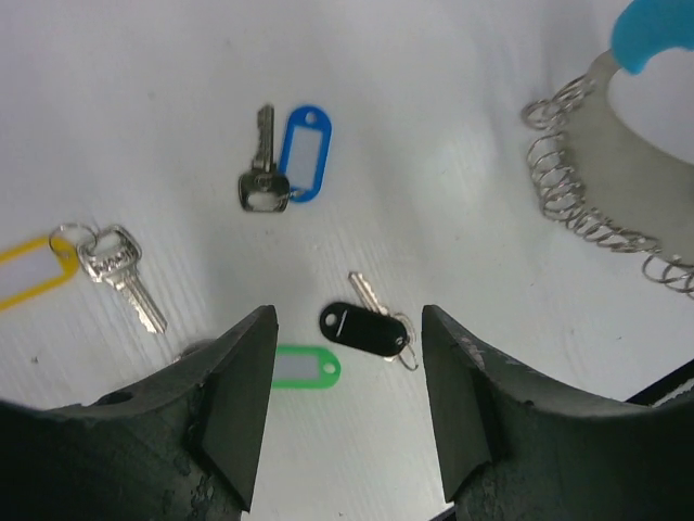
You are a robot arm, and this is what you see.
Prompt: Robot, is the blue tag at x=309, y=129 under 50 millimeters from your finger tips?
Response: no

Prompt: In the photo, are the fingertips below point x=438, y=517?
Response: No.

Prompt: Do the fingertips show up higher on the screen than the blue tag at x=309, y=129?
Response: No.

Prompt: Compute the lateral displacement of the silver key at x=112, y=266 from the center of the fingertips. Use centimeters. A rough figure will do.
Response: Just about 11 centimeters to the left.

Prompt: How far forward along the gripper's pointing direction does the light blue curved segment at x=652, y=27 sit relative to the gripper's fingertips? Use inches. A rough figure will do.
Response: Estimated 4 inches.

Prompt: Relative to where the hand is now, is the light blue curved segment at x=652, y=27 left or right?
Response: Confirmed: right.

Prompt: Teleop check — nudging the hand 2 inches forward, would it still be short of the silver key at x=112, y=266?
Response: no

